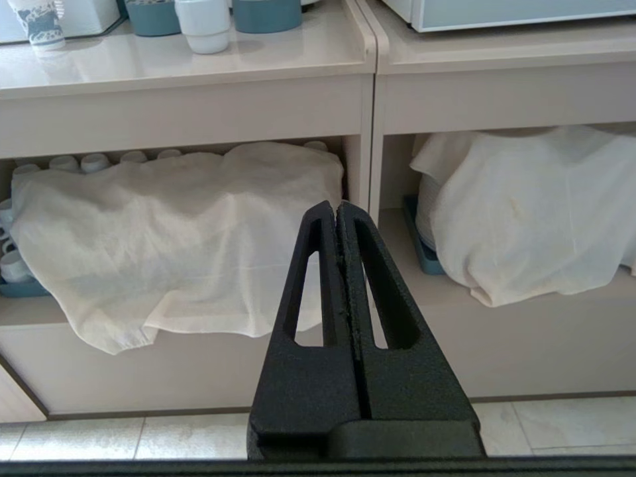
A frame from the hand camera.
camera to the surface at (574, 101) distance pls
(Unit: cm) Around 62.3 cm
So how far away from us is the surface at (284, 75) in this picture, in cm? Around 57.7 cm
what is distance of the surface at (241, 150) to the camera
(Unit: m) Around 0.945 m
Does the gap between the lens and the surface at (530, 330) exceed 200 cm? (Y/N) N
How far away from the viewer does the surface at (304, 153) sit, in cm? Around 93.8 cm
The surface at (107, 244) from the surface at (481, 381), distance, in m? Around 0.930 m
